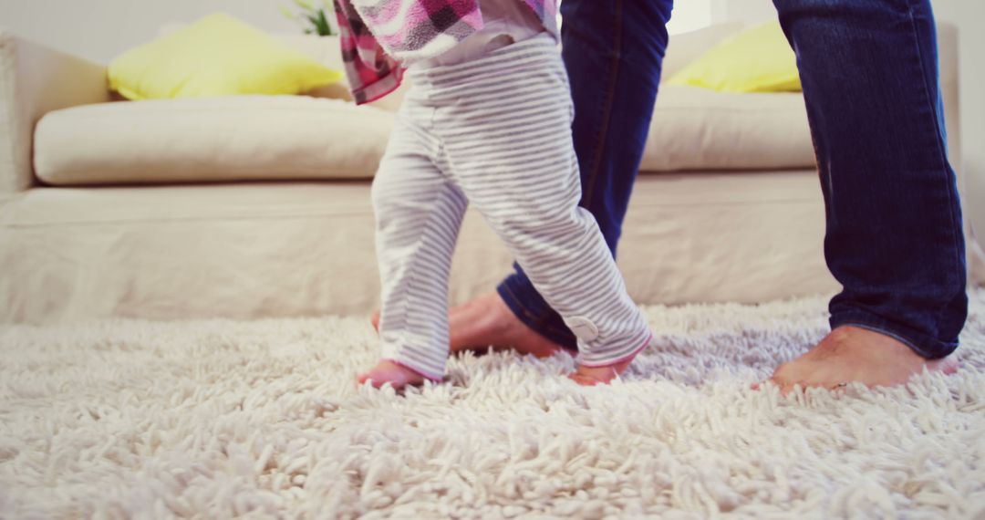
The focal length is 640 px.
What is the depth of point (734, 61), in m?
1.483
